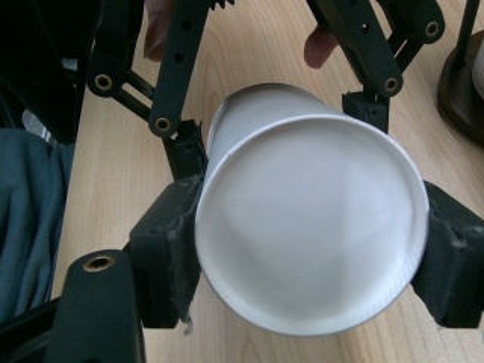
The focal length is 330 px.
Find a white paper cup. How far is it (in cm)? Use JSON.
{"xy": [310, 230], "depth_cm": 7.8}
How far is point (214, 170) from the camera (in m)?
0.074
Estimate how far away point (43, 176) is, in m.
0.285
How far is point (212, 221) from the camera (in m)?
0.077
